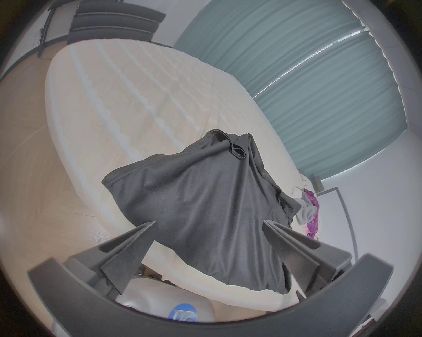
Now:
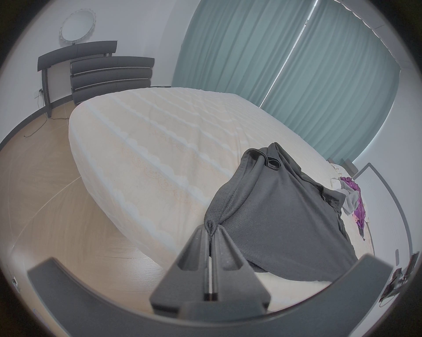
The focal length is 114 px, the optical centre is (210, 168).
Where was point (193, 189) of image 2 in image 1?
[132, 150]
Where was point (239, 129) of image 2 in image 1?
[215, 107]
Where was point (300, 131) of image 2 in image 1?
[283, 135]
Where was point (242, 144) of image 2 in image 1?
[210, 122]
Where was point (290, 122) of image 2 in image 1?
[277, 123]
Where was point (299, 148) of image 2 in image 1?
[273, 148]
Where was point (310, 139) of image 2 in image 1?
[290, 145]
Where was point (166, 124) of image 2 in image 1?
[135, 80]
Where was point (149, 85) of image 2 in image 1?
[149, 39]
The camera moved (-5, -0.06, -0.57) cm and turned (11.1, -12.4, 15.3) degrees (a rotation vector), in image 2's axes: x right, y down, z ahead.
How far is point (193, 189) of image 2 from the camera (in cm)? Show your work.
Same point in image 1: (132, 150)
Lens distortion: too large to triangulate
Depth by eye ≈ 16.5 cm
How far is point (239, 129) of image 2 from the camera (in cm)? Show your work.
Same point in image 1: (215, 107)
Lens distortion: too large to triangulate
Depth by eye ≈ 37.2 cm
